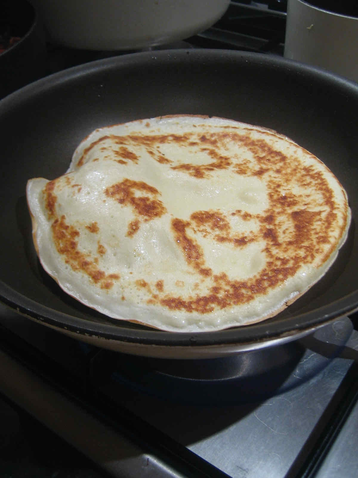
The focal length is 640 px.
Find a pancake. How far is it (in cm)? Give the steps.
Position in the image: (189, 223)
Edges: (34, 225), (349, 220)
Span in the image = √((349 − 34)² + (225 − 220)²) = 315 px
Physical span ≈ 20.0 cm
Depth = focal length × physical span / span in the image = 640 × 20.0 / 315 = 40.6 cm
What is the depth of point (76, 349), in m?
0.398
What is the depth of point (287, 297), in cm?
37.8
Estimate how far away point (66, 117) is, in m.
0.489
